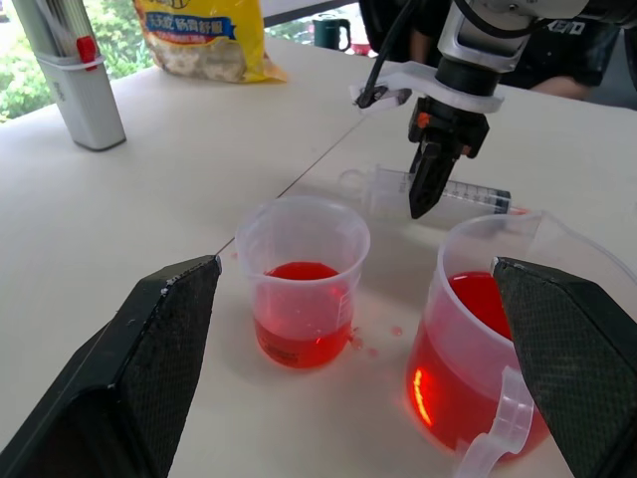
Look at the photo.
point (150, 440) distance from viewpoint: 6.3 cm.
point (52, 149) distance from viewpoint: 43.8 cm.
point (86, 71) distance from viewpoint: 38.9 cm.
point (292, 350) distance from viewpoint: 24.0 cm.
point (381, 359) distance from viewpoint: 25.9 cm.
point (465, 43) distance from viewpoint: 26.4 cm.
